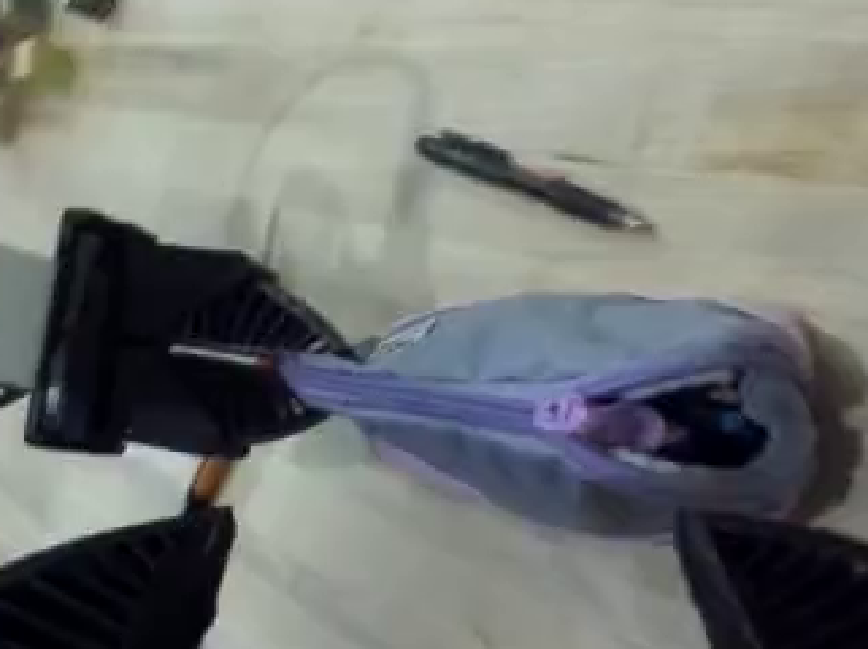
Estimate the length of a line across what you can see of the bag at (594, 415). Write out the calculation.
Physical size ≈ 16.4 cm
Edge pixels: (339, 415), (809, 415)
Size in pixels = 809 − 339 = 470 px
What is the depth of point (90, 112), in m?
0.761
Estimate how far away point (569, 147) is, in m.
0.425
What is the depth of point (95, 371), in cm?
40.9
